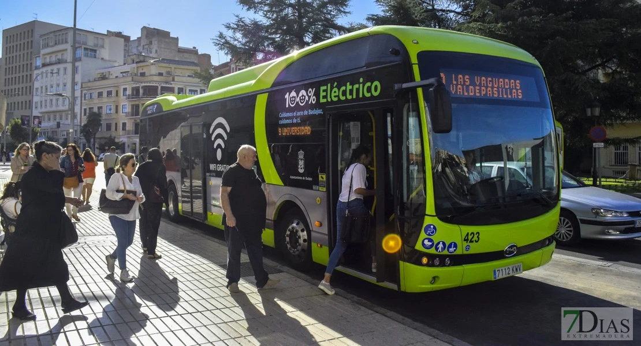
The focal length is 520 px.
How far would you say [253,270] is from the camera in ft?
21.0

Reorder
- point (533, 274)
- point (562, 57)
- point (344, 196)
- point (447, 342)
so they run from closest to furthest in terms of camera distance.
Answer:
point (447, 342) → point (344, 196) → point (533, 274) → point (562, 57)

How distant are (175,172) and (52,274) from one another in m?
7.00

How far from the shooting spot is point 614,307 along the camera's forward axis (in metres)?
6.06

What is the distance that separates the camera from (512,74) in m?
6.09

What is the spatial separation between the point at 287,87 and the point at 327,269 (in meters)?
2.87

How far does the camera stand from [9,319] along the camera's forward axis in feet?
17.0

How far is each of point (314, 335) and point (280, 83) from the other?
167 inches

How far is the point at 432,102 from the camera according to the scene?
5004 mm

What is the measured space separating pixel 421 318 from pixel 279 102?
12.7 feet

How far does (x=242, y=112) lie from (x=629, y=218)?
712 centimetres

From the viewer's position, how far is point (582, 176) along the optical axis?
32.8 m

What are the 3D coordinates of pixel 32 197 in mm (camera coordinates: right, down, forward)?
(-2827, 241, 5105)

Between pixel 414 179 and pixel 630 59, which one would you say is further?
pixel 630 59

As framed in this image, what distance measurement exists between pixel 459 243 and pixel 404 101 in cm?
159

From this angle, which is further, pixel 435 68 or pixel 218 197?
pixel 218 197

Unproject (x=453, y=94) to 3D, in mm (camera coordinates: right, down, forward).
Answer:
(1409, -838, 5539)

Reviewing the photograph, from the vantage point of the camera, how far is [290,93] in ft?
25.0

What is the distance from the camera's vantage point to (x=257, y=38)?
2622 centimetres

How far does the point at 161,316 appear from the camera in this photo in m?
5.31

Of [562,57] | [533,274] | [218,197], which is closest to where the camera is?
[533,274]

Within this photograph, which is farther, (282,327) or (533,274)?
(533,274)

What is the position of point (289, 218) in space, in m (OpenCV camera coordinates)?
(-0.46, 0.68, 7.78)
